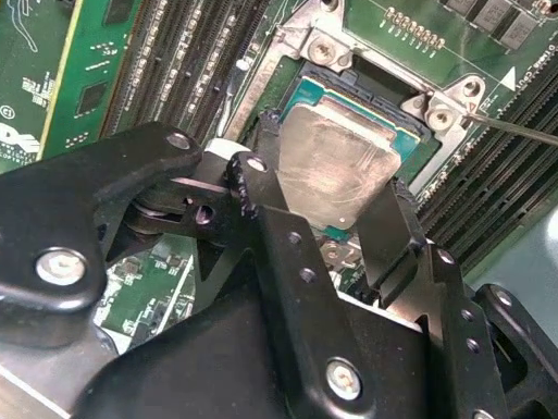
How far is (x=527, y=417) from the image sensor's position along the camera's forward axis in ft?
0.303

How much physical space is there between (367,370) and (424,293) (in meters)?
0.044

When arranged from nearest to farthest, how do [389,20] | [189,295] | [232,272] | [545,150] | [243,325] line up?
[243,325] → [232,272] → [389,20] → [545,150] → [189,295]

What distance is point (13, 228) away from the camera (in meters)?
0.063

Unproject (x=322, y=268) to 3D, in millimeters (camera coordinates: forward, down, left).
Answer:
(82, 11, -8)

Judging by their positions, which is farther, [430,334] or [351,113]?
[351,113]

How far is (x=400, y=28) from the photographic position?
0.131m

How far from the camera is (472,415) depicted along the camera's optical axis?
6.8cm

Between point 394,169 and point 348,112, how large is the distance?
0.082 ft

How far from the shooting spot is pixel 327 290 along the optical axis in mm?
77

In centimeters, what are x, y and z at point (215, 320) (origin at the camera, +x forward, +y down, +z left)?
(6.9, 1.7, 1.0)

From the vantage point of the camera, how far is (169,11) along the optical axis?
0.132 meters

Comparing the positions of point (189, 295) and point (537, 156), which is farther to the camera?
point (189, 295)

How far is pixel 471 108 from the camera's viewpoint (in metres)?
0.144

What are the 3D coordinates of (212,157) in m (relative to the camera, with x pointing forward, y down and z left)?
(0.118, -0.014, 0.018)

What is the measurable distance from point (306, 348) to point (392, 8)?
0.355ft

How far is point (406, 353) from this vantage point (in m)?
0.083

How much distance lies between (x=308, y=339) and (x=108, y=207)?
0.143ft

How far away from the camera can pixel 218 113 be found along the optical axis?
0.151 meters

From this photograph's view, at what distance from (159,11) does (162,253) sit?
4.03 inches

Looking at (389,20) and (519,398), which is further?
(389,20)

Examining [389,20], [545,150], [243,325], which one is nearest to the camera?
[243,325]

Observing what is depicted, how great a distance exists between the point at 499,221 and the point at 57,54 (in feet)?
0.573
